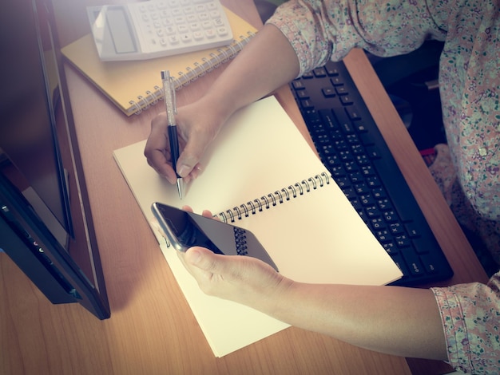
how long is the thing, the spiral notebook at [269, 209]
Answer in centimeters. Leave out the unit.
32.1
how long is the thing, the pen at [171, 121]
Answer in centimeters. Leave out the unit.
14.3
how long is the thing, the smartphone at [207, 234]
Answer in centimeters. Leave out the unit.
13.3
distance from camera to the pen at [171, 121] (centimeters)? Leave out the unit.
63.4
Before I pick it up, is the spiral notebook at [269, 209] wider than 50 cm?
No
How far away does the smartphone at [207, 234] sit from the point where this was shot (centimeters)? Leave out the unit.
56.8
